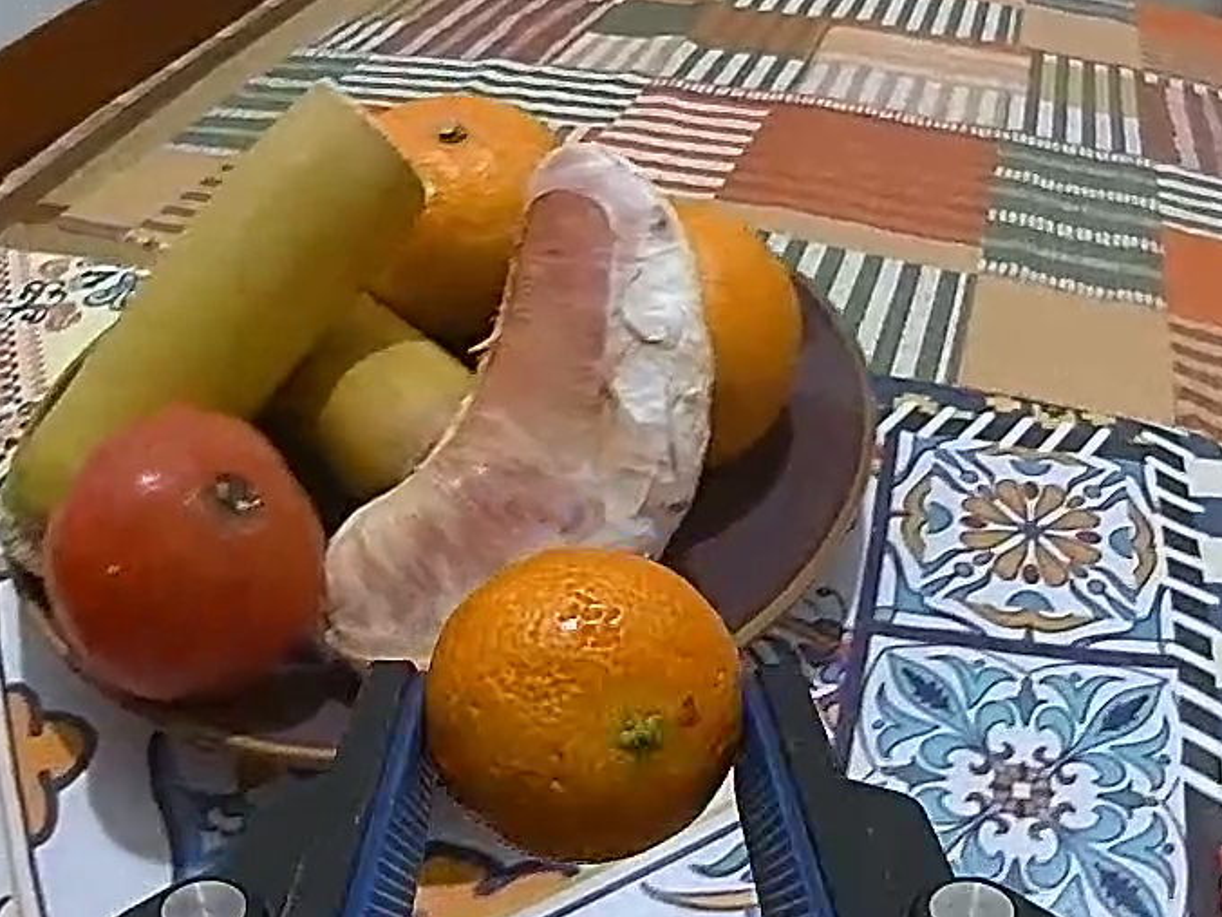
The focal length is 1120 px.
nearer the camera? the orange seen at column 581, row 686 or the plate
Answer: The orange
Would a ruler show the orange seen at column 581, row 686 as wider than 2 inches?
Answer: Nope
